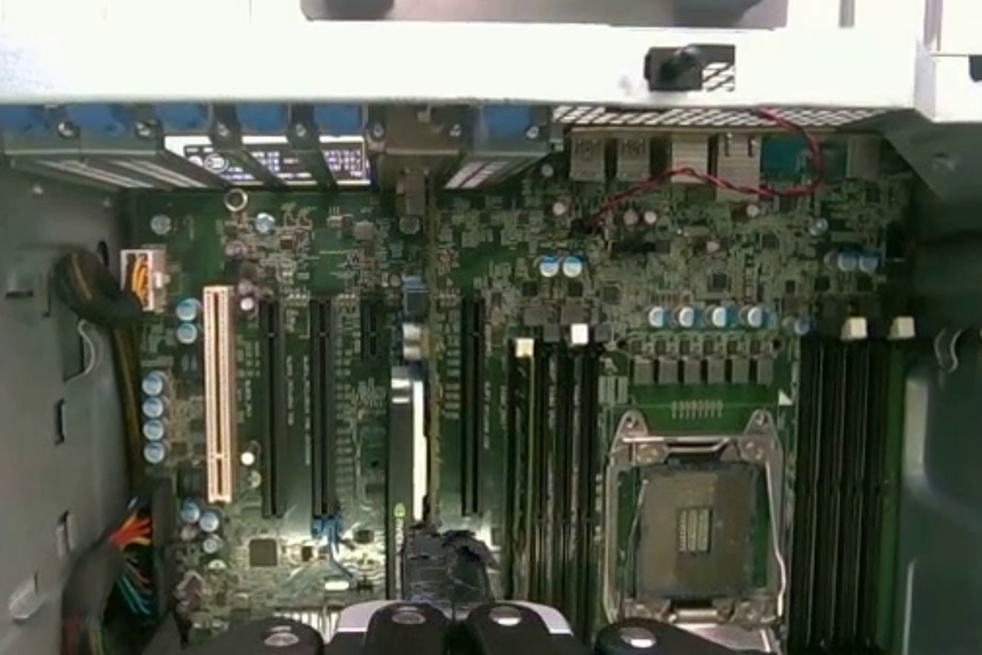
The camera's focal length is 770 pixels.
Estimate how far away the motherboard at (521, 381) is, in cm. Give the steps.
Actual size ≈ 27.3 cm
Edge pixels: (142, 386), (799, 379)
Size in the image = √((799 - 142)² + (386 - 379)²) = 657 px
Distance = focal length × actual size / size in the image = 770 × 27.3 / 657 = 32.0 cm
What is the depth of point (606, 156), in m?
0.302
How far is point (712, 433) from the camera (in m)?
0.321
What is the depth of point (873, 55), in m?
0.164
